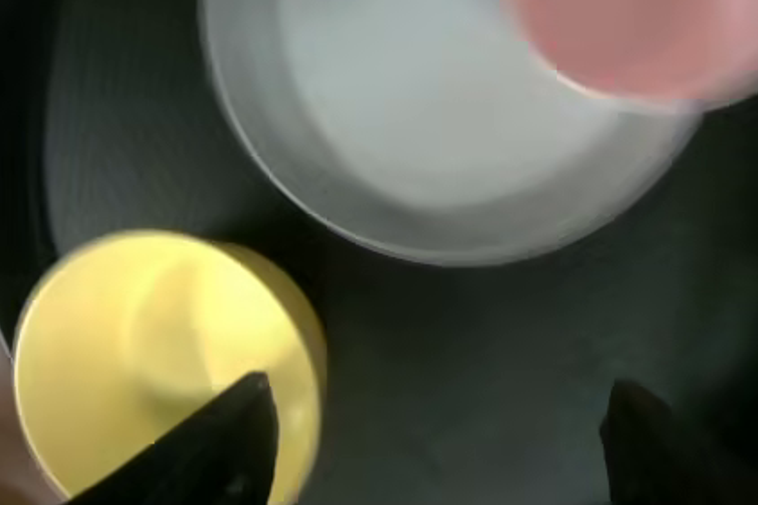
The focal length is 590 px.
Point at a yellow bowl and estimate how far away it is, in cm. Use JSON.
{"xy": [155, 356], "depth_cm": 25.5}
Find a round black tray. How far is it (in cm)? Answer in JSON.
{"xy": [586, 336], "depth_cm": 23.6}
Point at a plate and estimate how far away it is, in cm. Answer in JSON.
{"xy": [387, 103], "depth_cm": 23.6}
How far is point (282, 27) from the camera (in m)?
0.237
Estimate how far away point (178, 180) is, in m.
0.255
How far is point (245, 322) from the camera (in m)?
0.250
